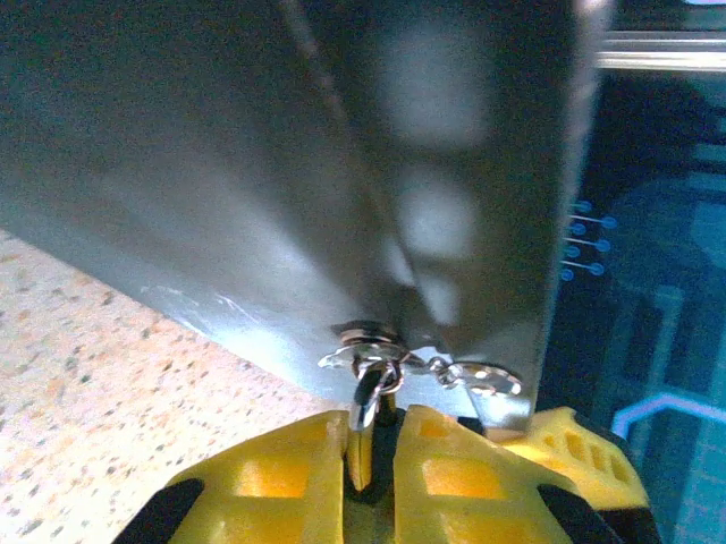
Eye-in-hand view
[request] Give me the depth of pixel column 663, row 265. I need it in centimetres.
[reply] Estimated at 63 cm.
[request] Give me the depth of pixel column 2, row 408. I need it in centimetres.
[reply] Estimated at 10 cm.
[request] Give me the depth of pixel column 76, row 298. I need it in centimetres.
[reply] Estimated at 11 cm.
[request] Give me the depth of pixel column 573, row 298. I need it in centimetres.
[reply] Estimated at 67 cm.
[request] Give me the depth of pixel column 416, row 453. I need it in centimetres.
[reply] Estimated at 7 cm.
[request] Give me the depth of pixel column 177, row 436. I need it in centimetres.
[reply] Estimated at 15 cm.
